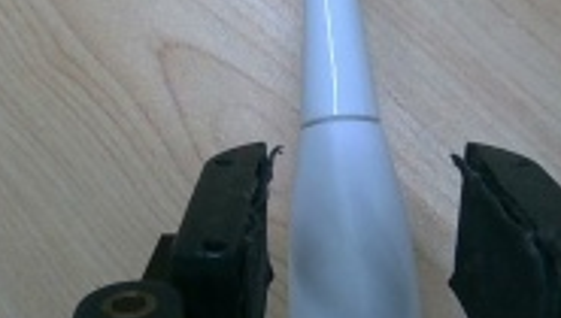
Give me the direct distance from pixel 95,7 to pixel 10,74. Give it in millimetres. Just the number.
24

What depth does the camera see pixel 222,189 at (millimetres)? Just the number.
88

Depth of pixel 95,7 from the viewer (millimetres)? Just the number.
152

If I'm looking through this camera, how far away is pixel 280,68 (millimetres)? Just the number.
145

Measure the straight-line distance from pixel 222,189 to pixel 47,80. Give it in millimetres. Just the number.
79

how far away is pixel 10,74 from the camera in this shot
Give it in millimetres. Just the number.
151

Pixel 374,92 — depth (millimetres)? Just the number.
136

What's the depth of pixel 47,80 in this frame (millimetres)? Just the number.
150

